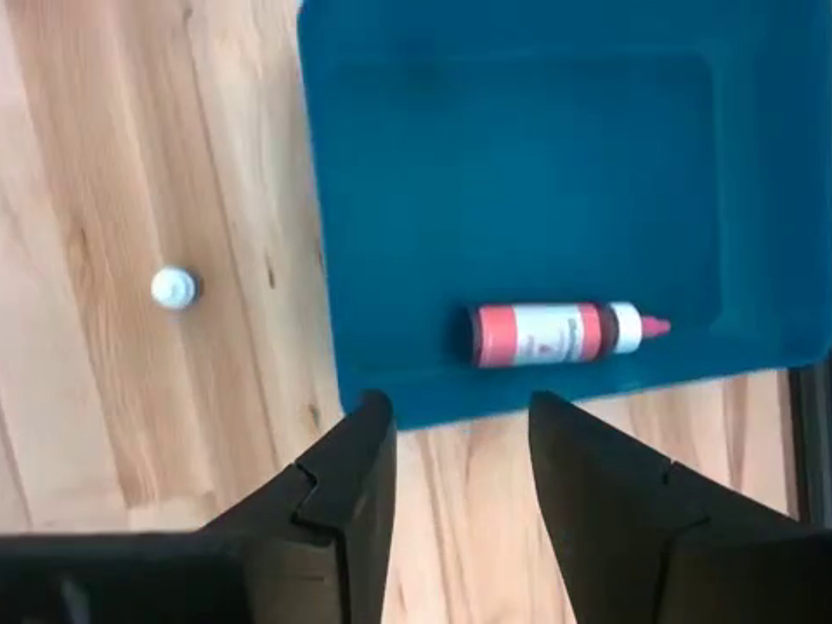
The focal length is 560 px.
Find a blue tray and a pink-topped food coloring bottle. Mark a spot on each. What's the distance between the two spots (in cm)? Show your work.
Blue tray: pixel (546, 139), depth ≈ 31.5 cm
Pink-topped food coloring bottle: pixel (555, 330), depth ≈ 28.8 cm
Offset across the image ≈ 10.7 cm
Depth offset = 31.5 − 28.8 = 2.7 cm
Total distance = √(offset across the image² + depth offset²) = √(10.7² + 2.7²) = 11.0 cm
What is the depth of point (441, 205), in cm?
30.7
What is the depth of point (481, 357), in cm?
28.3
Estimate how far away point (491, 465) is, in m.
0.327
